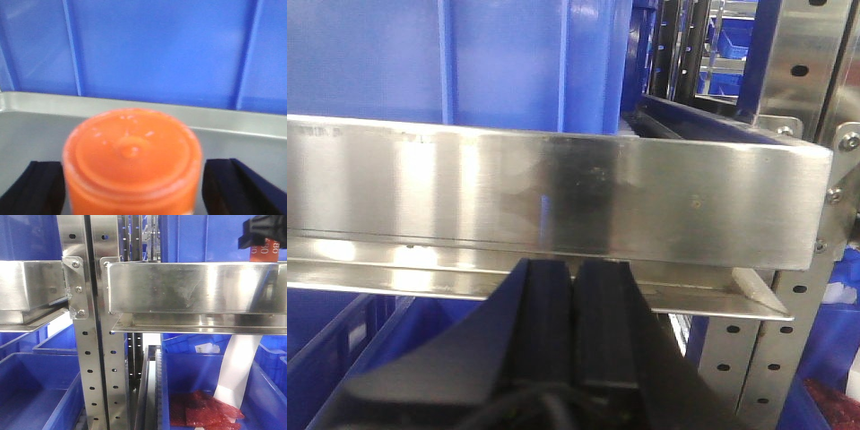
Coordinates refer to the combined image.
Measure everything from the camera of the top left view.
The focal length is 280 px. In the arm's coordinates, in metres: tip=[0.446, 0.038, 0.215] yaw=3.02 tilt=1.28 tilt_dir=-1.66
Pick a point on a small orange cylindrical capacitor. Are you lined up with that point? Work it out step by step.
Small orange cylindrical capacitor: pixel (132, 168)
Spot straight below the gripper: (130, 171)
Offset right in the picture: about 0.003 m
Offset up in the picture: about -0.021 m
Picture right, in the arm's axes = (cos(yaw), sin(yaw)) = (cos(3.02), sin(3.02)) = (-0.993, 0.121)
Picture up, in the arm's axes = (-sin(yaw), cos(yaw)) = (-0.121, -0.993)
Move = offset right * picture right + offset up * picture up = 0.003 * (-0.993, 0.121) + (-0.021) * (-0.121, -0.993) = (0.000, 0.021) m
Goal = tip + move = (0.446, 0.038) + (0.000, 0.021) = (0.446, 0.059) m
Length of the move = sqrt(0.000^2 + 0.021^2) = 0.021 m
Lined up (within 0.02 m)? 0.021 >= 0.02, so no
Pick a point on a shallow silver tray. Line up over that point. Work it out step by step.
Shallow silver tray: pixel (18, 122)
Spot straight below the gripper: (130, 171)
Offset right in the picture: about -0.105 m
Offset up in the picture: about 0.109 m
Picture right, in the arm's axes = (cos(yaw), sin(yaw)) = (cos(3.02), sin(3.02)) = (-0.993, 0.121)
Picture up, in the arm's axes = (-sin(yaw), cos(yaw)) = (-0.121, -0.993)
Move = offset right * picture right + offset up * picture up = -0.105 * (-0.993, 0.121) + 0.109 * (-0.121, -0.993) = (0.091, -0.121) m
Goal = tip + move = (0.446, 0.038) + (0.091, -0.121) = (0.537, -0.083) m
Length of the move = sqrt(0.091^2 + (-0.121)^2) = 0.151 m
Already lined up (within 0.02 m)? 0.151 >= 0.02, so no
